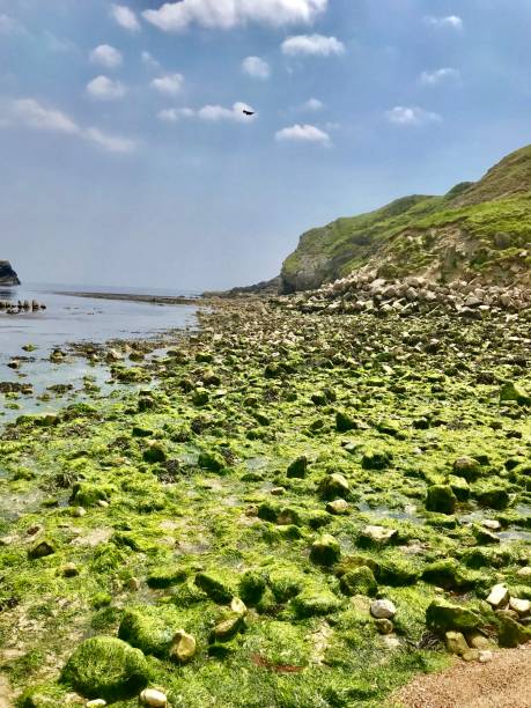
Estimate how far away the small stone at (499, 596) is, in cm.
673.8
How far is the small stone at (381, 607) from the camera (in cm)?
657.8
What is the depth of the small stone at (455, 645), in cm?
594.5
